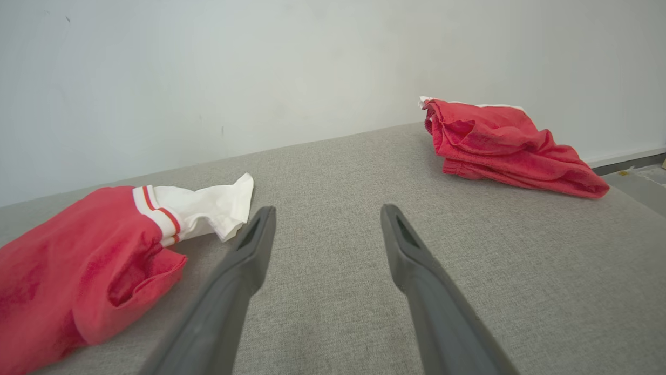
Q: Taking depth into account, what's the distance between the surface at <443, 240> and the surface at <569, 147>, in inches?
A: 7.1 inches.
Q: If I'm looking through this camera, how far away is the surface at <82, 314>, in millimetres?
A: 148 millimetres.
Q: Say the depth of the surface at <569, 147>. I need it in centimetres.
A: 26.3 centimetres.
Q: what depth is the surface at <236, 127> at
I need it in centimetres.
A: 57.4 centimetres.
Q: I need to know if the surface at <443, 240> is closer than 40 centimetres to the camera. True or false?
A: True.
